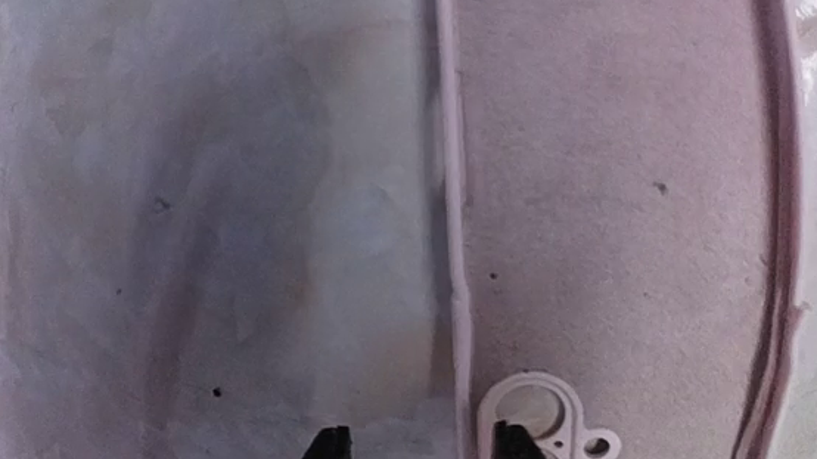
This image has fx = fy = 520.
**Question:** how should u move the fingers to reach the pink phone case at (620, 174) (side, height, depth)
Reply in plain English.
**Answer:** The gripper-frame move from the fingertips to the pink phone case at (620, 174) is 4.3 centimetres to the right, 4.3 centimetres up and 3.4 centimetres forward.

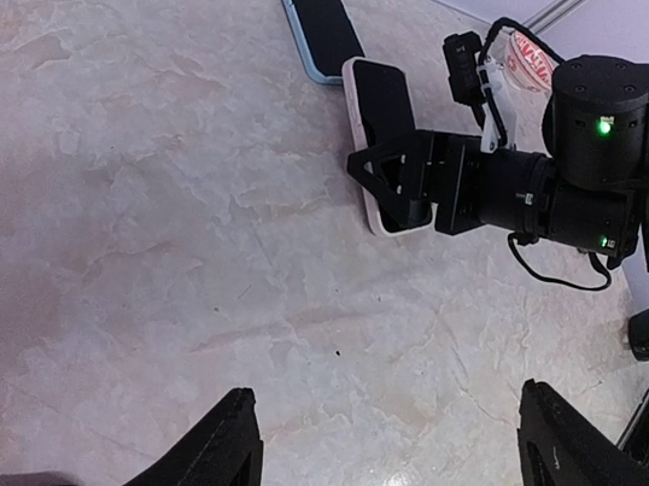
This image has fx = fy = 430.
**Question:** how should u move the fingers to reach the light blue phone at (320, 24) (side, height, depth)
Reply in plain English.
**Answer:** The gripper-frame move from the fingertips to the light blue phone at (320, 24) is 6.2 centimetres to the left, 6.7 centimetres up and 36.5 centimetres forward.

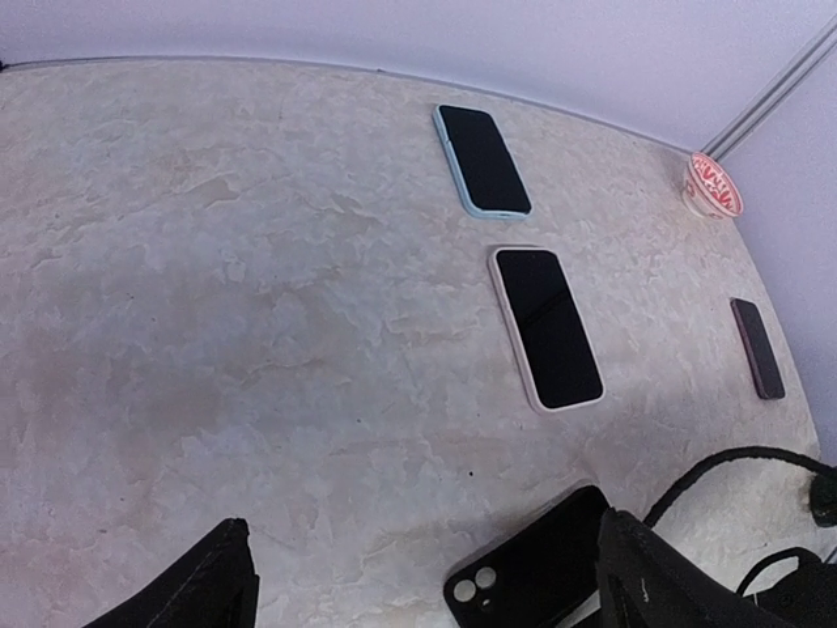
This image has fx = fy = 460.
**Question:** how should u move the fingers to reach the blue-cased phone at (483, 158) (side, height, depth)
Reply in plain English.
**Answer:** The gripper-frame move from the fingertips to the blue-cased phone at (483, 158) is 6.5 centimetres to the right, 3.2 centimetres up and 41.1 centimetres forward.

